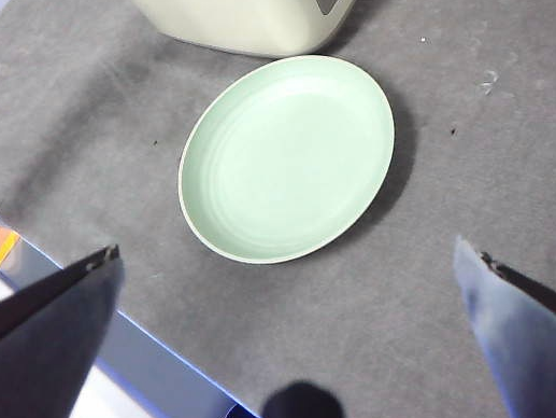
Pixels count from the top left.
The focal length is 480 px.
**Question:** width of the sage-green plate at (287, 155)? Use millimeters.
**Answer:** approximately 196 mm

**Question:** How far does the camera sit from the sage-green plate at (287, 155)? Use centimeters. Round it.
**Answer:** approximately 43 cm

